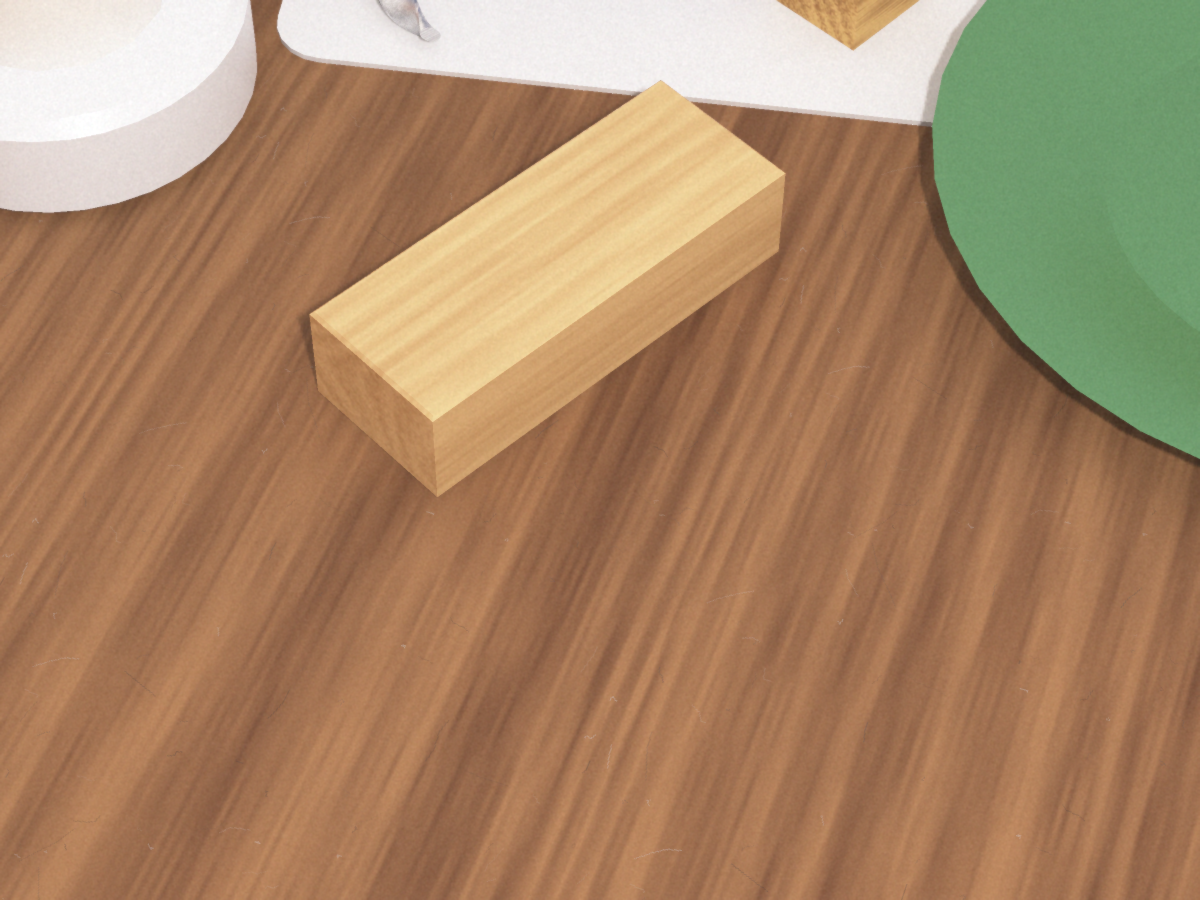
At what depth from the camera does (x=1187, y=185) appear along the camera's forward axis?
0.752 metres

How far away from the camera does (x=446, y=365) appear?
0.677 metres

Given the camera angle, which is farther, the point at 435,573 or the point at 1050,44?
the point at 1050,44

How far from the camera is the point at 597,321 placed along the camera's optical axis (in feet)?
2.281

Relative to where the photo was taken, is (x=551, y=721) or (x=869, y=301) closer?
(x=551, y=721)

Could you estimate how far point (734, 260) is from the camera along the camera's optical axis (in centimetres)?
72.8

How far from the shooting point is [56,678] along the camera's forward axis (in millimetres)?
659

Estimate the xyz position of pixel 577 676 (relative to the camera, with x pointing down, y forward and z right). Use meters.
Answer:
(0.054, 0.660, -0.005)

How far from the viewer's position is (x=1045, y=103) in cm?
76.1

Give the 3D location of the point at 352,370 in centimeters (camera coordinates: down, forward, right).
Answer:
(-2.0, 68.7, -6.1)

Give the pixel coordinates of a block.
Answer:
[546,285]

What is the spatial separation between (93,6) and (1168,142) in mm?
292

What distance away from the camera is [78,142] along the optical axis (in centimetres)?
72.6

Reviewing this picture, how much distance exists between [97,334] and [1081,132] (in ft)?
0.890

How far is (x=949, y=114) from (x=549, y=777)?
0.734 ft

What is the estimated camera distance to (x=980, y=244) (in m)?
0.721

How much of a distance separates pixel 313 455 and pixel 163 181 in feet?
0.329

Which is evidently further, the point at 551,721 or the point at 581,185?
the point at 581,185
